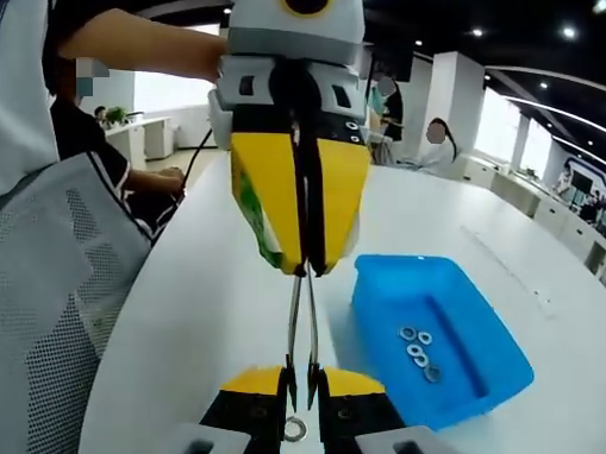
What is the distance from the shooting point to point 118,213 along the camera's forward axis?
255mm

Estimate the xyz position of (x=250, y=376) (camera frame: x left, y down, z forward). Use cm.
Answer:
(2.1, 5.9, 8.6)

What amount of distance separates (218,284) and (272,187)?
0.204m

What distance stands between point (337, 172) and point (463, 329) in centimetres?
22.7

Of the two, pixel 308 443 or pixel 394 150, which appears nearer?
pixel 308 443

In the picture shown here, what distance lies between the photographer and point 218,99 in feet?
0.330

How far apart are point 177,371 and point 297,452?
0.361 ft

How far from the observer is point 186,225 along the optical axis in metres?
0.363

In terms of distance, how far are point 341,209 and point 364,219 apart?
372 mm

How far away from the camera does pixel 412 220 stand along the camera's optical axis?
1.558 feet

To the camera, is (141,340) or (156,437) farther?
(141,340)

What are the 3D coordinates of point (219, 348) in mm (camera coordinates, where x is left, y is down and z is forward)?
(71, 100, 184)

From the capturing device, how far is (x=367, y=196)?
22.14 inches

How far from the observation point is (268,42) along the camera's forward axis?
0.116 metres

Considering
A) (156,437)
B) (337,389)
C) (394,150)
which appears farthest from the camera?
(394,150)

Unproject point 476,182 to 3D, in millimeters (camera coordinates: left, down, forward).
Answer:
(-2293, -663, 2737)

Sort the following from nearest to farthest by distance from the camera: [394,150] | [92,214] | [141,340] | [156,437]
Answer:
[156,437], [141,340], [92,214], [394,150]

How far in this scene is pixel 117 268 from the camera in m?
0.251

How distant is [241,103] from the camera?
9.8cm

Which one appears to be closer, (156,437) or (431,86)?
(156,437)

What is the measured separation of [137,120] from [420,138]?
16.409ft

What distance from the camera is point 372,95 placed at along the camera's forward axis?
1782 mm

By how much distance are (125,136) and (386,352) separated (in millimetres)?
3539
